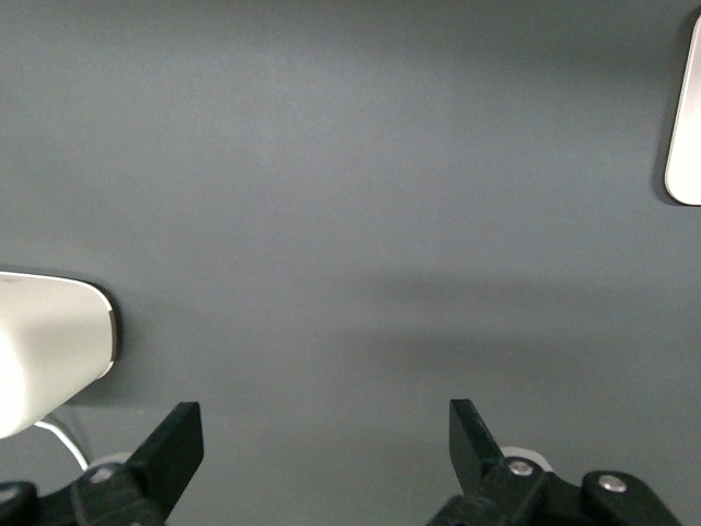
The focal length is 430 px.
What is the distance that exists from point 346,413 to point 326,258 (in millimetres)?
214

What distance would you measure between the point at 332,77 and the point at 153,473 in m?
0.457

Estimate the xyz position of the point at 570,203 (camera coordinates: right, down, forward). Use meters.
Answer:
(0.258, -0.077, 0.504)

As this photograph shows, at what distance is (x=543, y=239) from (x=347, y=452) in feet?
1.248

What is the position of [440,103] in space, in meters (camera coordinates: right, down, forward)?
(0.099, -0.188, 0.484)

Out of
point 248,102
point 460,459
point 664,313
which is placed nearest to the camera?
point 460,459

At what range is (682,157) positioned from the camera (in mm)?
483

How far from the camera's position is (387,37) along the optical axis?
471 mm

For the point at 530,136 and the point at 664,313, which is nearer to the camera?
the point at 530,136

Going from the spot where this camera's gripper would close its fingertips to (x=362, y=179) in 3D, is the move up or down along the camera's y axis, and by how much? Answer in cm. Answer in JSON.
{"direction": "up", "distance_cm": 16.7}

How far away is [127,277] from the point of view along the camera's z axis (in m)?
0.536

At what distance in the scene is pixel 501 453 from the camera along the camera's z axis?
0.119 metres

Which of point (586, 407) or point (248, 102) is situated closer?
point (248, 102)

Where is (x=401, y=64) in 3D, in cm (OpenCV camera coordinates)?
(5.4, -23.0, 47.6)

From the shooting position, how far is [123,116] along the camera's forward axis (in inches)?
19.51

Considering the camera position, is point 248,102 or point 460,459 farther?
point 248,102

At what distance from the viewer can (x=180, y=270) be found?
0.533 m

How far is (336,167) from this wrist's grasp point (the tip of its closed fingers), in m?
0.383

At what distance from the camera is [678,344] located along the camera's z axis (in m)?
0.538

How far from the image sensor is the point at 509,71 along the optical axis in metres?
0.475

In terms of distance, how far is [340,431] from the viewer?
0.575 meters

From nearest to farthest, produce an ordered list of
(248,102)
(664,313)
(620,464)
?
(248,102), (664,313), (620,464)

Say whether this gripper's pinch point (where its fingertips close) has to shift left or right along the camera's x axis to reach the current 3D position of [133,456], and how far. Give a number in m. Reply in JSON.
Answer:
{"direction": "left", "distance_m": 0.050}

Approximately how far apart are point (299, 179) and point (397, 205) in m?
0.120

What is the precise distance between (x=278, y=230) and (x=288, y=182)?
0.059m

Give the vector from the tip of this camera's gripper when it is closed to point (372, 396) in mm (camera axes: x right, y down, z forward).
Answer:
(36, 108, 399)

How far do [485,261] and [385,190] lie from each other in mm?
152
